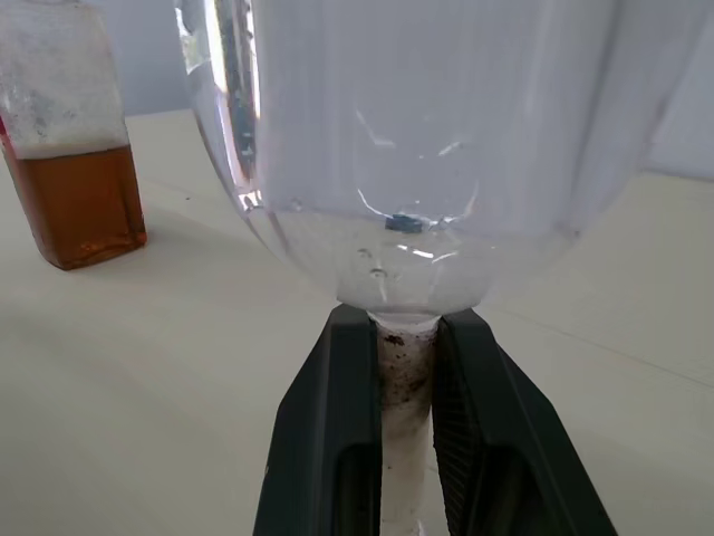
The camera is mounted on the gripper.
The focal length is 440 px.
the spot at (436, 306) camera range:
3.0 inches
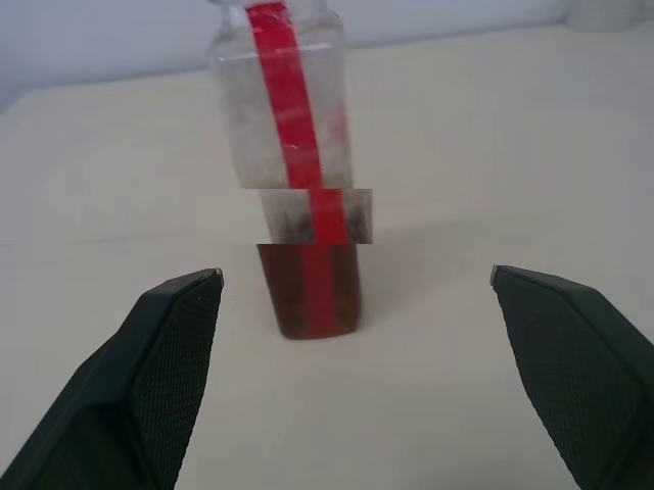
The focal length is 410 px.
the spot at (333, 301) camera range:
7.7 inches
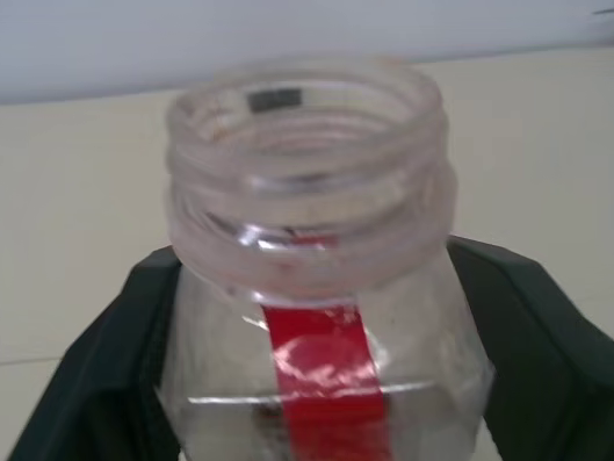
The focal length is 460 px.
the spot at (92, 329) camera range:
2.6 inches
